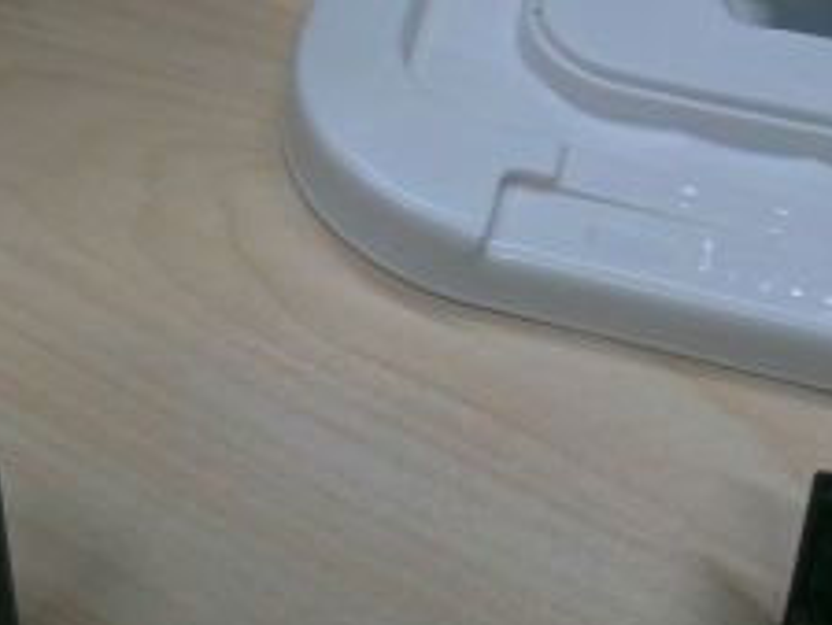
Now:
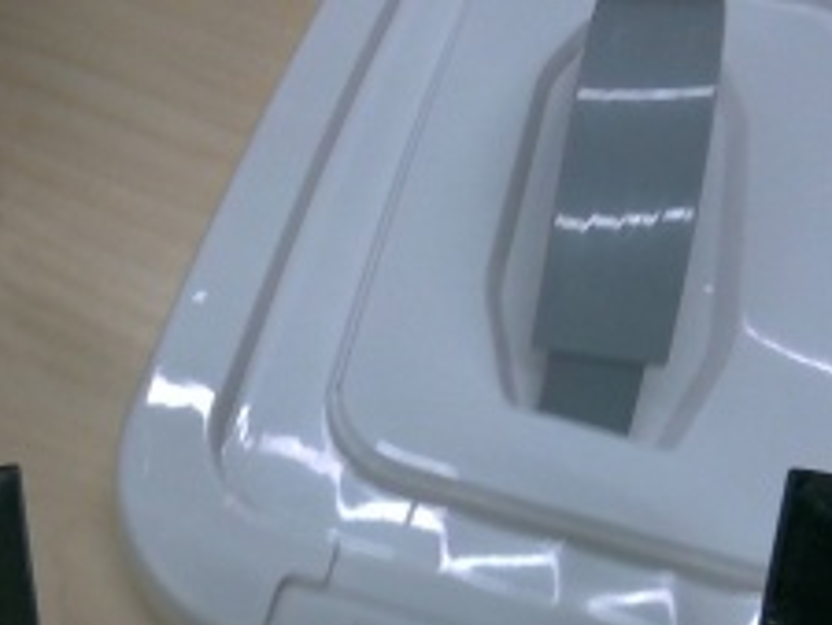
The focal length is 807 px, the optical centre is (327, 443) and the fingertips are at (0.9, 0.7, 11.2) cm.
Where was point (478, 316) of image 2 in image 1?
out of view
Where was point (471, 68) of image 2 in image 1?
out of view
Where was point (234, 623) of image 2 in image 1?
[453, 214]
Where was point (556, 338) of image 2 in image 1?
out of view
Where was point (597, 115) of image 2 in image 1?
out of view
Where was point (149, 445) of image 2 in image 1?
[325, 47]
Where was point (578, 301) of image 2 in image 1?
out of view
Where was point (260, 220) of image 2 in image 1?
out of view
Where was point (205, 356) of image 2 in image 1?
out of view
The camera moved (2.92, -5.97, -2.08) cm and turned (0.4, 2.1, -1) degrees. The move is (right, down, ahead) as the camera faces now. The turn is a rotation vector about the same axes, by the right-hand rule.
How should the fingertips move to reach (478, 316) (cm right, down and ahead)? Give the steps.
Match in image 1: out of view, so can't triangulate
Depth ≈ 17.2 cm
Right of the camera = (x − centre x) × depth ÷ focal length = (478 − 327) × 17.2 ÷ 807 = 3.2 cm
Down from the camera = (y − centre y) × depth ÷ focal length = (316 − 443) × 17.2 ÷ 807 = -2.7 cm
From the fingertips = (right, down, depth) − fingertips = (3.2, -2.7, 17.2) − (0.9, 0.7, 11.2) = (2.3, -3.4, 6.0) cm
Between the fingers? no
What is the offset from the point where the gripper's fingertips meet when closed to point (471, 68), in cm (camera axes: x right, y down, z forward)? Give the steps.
Match in image 1: out of view, so can't triangulate
Depth ≈ 21.6 cm
Right of the camera = (x − centre x) × depth ÷ focal length = (471 − 327) × 21.6 ÷ 807 = 3.9 cm
Down from the camera = (y − centre y) × depth ÷ focal length = (68 − 443) × 21.6 ÷ 807 = -10.0 cm
From the fingertips = (right, down, depth) − fingertips = (3.9, -10.0, 21.6) − (0.9, 0.7, 11.2) = (3.0, -10.7, 10.4) cm
Between the fingers? no
